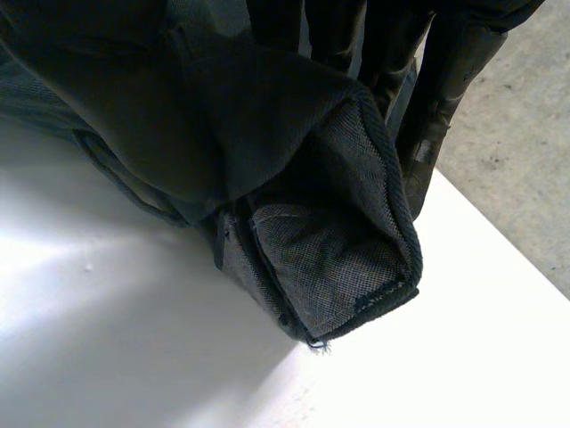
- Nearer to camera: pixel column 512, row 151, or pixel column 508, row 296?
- Pixel column 508, row 296
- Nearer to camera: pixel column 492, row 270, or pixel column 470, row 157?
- Pixel column 492, row 270
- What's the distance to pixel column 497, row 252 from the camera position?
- Approximately 21.3 inches
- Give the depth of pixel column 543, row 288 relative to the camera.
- Approximately 21.2 inches
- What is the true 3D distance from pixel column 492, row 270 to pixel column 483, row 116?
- Approximately 10.3 inches
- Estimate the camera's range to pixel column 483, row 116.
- Approximately 23.0 inches
